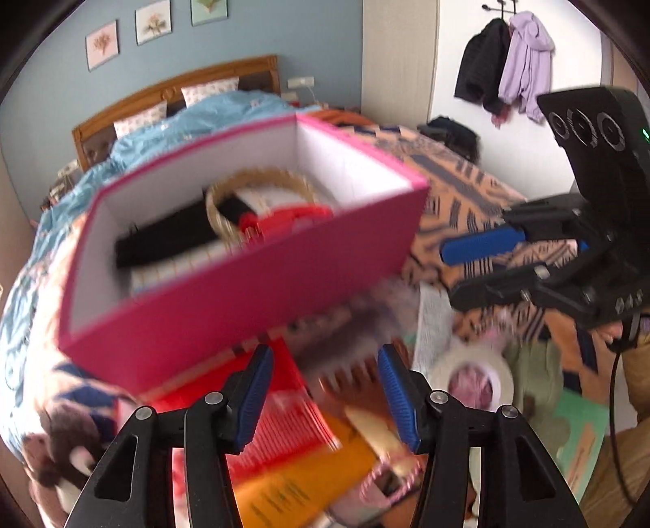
Work out how far the spot at pixel column 487, row 128 is from the camera's viewpoint.
Options: 8.0 in | 13.9 in | 42.5 in | 24.3 in
-> 42.5 in
Work out how far the spot at pixel column 131, row 308 is from the camera's viewpoint.
Options: 4.1 in | 2.0 in | 5.8 in | 2.8 in
-> 4.1 in
Work out how far the spot at pixel column 274, row 112 is from the camera's viewpoint.
Options: 25.2 in | 45.3 in
-> 45.3 in
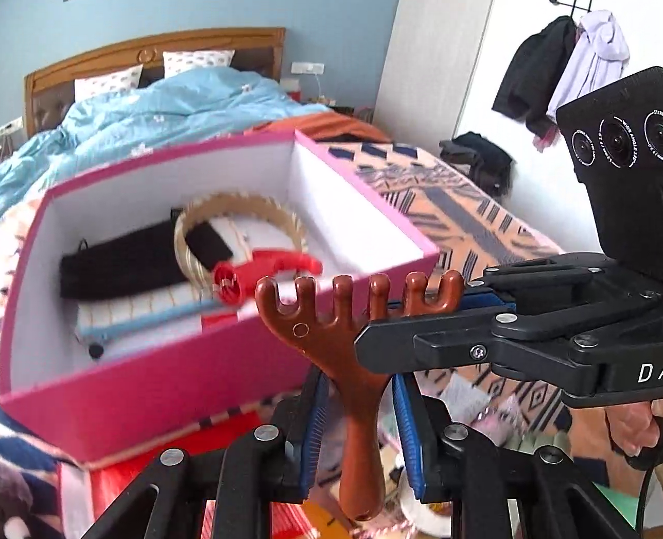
Work out how far the spot at pixel column 360, row 241 is from the camera's viewpoint.
Options: 11.2 in | 18.4 in
-> 11.2 in
Work out how far the spot at pixel column 132, row 314 is from the camera's viewpoint.
Options: 19.3 in | 9.3 in
-> 9.3 in
Work out how far the spot at pixel column 432, row 350 is from the camera's viewpoint.
Options: 7.6 in | 1.6 in | 0.7 in | 3.5 in
-> 3.5 in
